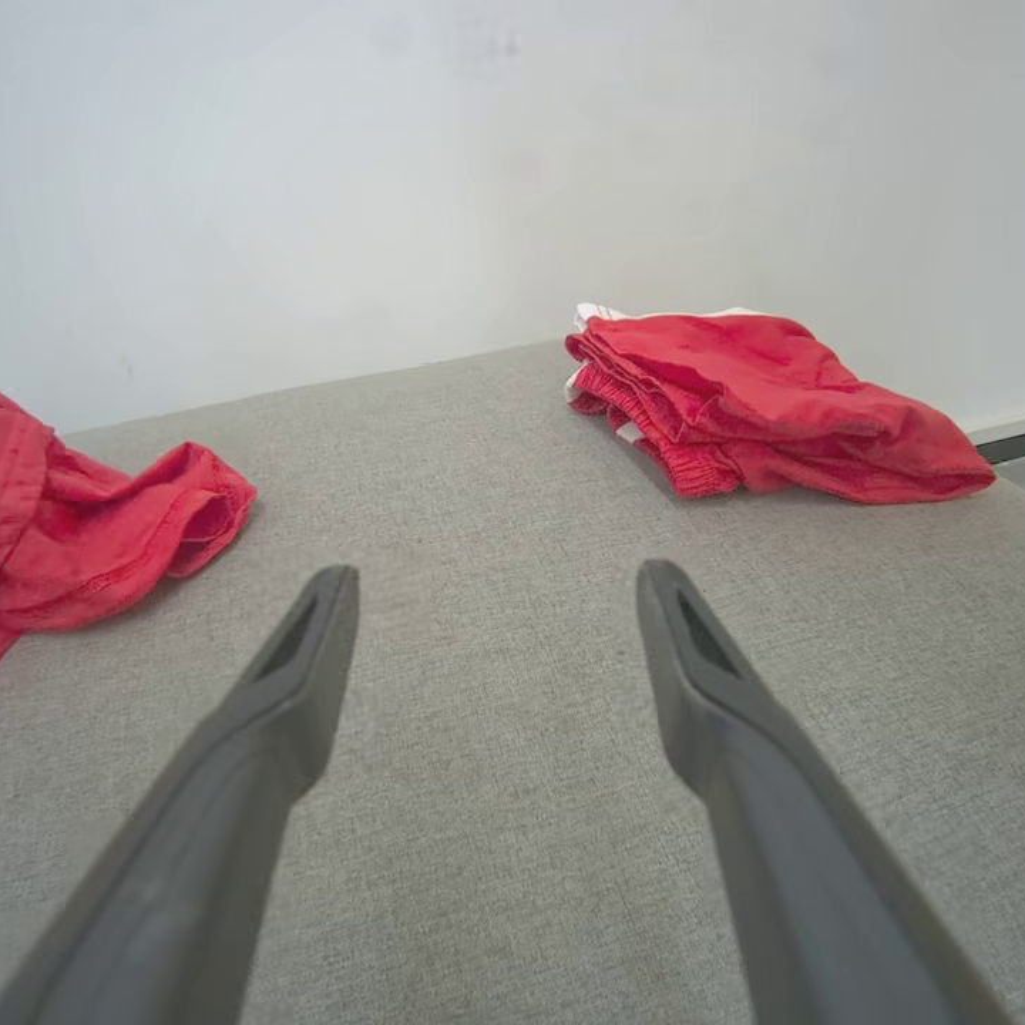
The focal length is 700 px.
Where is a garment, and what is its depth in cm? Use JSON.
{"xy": [721, 389], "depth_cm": 28.6}
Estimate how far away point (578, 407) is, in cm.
39.7
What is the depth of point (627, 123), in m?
0.618
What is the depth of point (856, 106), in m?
0.652
